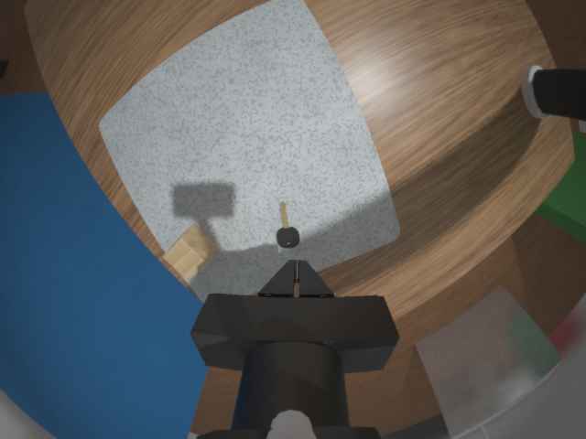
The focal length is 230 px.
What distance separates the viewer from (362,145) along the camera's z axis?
23.6 centimetres

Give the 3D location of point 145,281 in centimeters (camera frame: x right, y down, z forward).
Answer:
(-43.7, 18.3, 56.0)

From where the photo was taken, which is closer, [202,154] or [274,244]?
[202,154]

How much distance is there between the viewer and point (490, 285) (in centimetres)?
111.3

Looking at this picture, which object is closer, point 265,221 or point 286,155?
point 286,155

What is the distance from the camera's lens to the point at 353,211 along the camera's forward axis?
0.876 ft

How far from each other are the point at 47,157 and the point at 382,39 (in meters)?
0.866

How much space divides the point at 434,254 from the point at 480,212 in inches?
3.92

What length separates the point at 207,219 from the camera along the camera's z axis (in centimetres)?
27.5

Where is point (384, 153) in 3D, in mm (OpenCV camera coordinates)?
(104, -76, 239)

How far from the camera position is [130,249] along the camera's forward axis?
1.872 ft

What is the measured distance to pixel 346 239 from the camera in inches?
11.07

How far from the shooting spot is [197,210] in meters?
0.271

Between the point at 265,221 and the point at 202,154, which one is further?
the point at 265,221

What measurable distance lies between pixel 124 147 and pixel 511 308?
1.917 meters

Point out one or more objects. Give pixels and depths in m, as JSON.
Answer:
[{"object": "key", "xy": [287, 232], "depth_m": 0.276}, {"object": "cube", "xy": [191, 252], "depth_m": 0.243}]

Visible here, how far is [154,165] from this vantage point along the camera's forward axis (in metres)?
0.248

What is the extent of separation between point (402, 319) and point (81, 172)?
5.583ft
